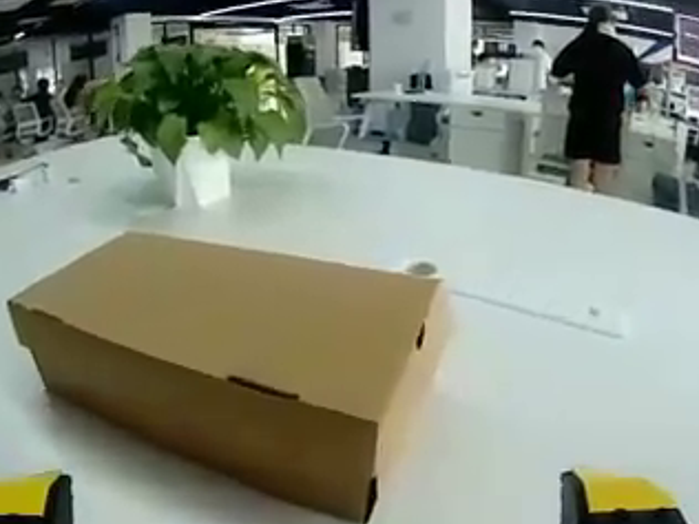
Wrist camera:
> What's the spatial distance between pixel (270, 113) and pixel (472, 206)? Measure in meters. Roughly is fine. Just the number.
0.38
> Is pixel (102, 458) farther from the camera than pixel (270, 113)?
No.
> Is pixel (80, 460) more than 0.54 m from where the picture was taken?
No.
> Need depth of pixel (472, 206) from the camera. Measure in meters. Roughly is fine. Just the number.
0.80
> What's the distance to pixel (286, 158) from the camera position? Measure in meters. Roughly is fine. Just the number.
1.16
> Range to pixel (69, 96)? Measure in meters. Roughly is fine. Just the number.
4.95
